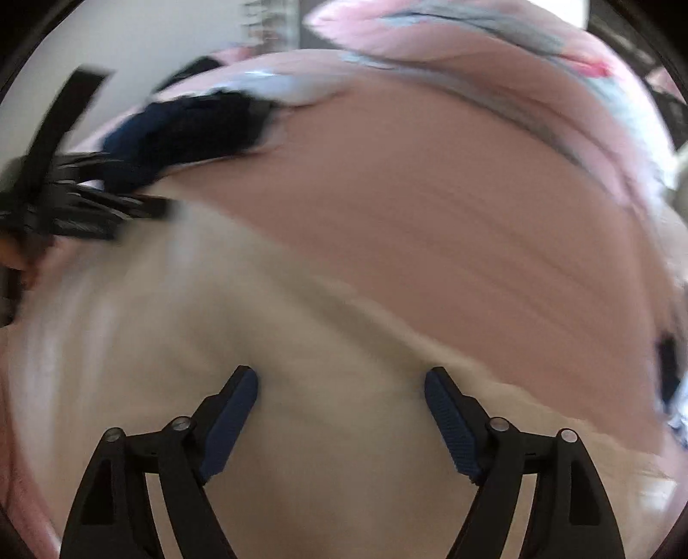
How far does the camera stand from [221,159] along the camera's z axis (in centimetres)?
21.4

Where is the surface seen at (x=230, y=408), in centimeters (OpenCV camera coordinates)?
(-4.1, 4.0, 8.5)

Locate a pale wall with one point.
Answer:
(128,43)

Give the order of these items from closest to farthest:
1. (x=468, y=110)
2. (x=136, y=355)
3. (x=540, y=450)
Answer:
(x=540, y=450) → (x=136, y=355) → (x=468, y=110)

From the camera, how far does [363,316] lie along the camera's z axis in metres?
0.132

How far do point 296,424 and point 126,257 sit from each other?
17.0cm

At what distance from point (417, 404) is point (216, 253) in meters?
0.141

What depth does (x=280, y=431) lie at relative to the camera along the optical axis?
10.2 centimetres

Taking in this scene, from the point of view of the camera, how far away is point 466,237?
0.169m

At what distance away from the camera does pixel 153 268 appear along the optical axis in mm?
143

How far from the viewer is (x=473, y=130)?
29.0 centimetres

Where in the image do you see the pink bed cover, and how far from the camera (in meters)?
(473, 224), 0.177 meters

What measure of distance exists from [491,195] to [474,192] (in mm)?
19

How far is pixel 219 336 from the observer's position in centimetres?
12.3

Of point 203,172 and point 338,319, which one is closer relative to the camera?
point 338,319

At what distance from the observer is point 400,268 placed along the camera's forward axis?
0.151 m

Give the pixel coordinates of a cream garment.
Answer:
(267, 344)

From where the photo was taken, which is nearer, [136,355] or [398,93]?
[136,355]

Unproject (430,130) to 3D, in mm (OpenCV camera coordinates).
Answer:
(108, -205, 267)

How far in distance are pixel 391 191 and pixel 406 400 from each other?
0.151 meters
